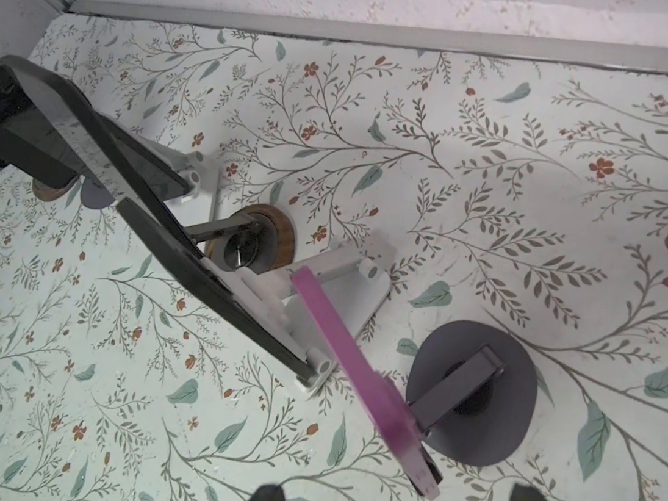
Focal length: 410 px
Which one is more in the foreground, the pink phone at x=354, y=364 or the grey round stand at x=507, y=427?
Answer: The pink phone is closest.
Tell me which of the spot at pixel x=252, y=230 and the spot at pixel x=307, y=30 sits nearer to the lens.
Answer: That's the spot at pixel x=252, y=230.
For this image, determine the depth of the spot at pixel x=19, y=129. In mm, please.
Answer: Close to 358 millimeters.
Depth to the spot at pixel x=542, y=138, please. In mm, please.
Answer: Looks like 290 millimeters.
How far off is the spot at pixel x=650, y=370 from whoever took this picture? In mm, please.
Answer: I'd say 206 millimeters.
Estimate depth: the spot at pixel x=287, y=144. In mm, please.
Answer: I'd say 418 millimeters.
